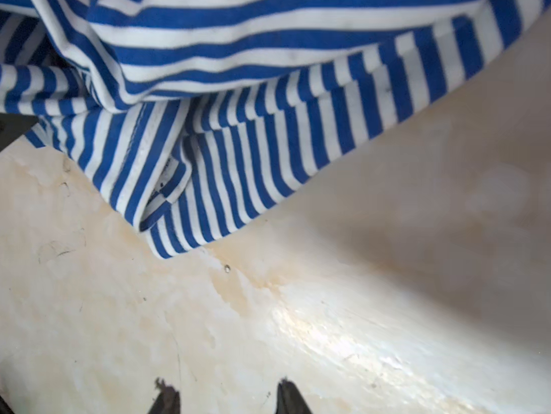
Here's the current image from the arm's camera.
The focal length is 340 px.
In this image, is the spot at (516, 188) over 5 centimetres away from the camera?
Yes
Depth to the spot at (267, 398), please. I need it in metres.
The spot at (267, 398) sits about 0.163 metres away.
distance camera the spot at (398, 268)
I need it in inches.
Maybe 5.2 inches.
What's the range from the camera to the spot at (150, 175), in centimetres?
Depth: 12.4 centimetres.
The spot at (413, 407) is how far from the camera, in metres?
Somewhere near 0.134 metres.
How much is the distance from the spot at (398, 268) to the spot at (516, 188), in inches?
Close to 1.7 inches.
